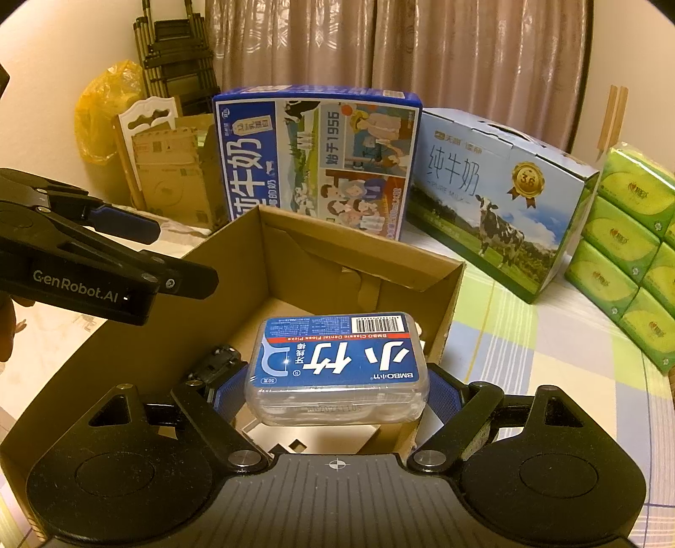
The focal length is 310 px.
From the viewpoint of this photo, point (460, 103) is 42 inches away.
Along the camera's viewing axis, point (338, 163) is 16 inches out.
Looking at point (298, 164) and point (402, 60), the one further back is point (402, 60).
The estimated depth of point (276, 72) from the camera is 50 inches.
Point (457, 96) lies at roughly 41 inches from the camera.
